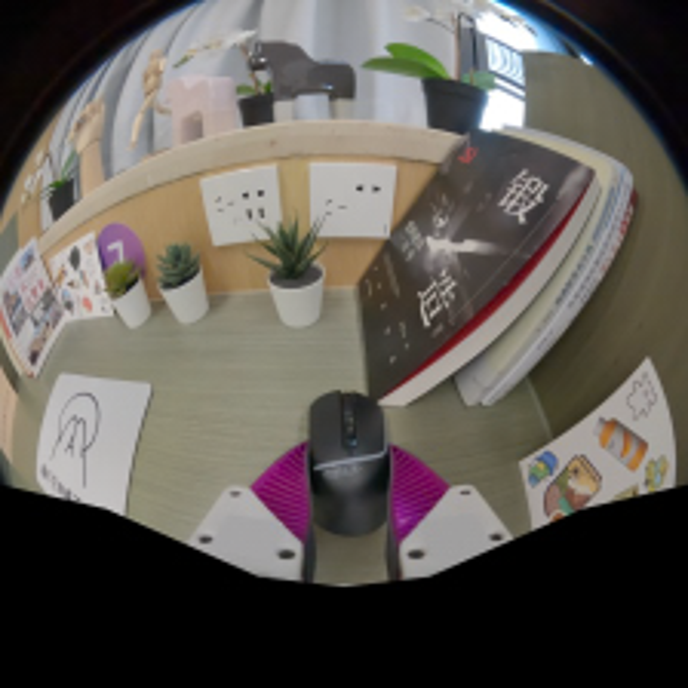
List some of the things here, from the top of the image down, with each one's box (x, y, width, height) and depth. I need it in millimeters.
1. black book: [356, 132, 243, 273], 133 mm
2. white power socket: [310, 163, 86, 77], 246 mm
3. white power socket: [200, 166, 83, 80], 240 mm
4. small potted succulent: [249, 218, 77, 111], 275 mm
5. small potted succulent: [157, 243, 52, 79], 248 mm
6. small potted succulent: [104, 261, 46, 68], 252 mm

